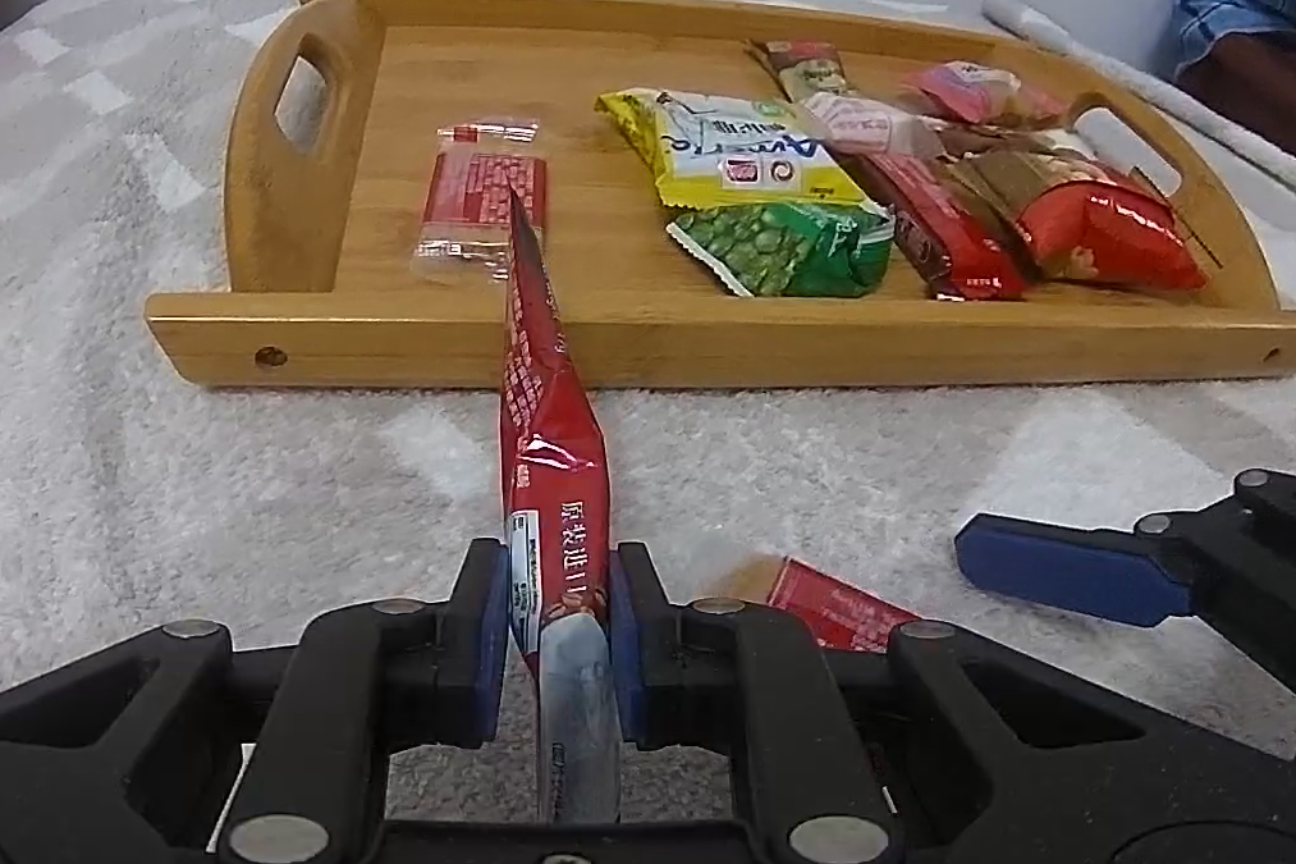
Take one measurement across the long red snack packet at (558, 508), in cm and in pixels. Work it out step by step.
True span: about 1.7 cm
Opposite edges: (506, 512), (607, 506)
Span in the image = sqrt((607 - 506)^2 + (512 - 506)^2) = 101 px
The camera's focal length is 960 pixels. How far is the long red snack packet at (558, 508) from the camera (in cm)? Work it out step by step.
Depth = focal length * true span / span in the image = 960 * 1.7 / 101 = 16.2 cm
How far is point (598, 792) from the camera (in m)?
0.128
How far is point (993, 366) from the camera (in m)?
0.255
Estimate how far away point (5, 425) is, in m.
0.227
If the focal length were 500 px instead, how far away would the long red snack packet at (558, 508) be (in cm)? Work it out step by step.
Depth = focal length * true span / span in the image = 500 * 1.7 / 101 = 8.4 cm
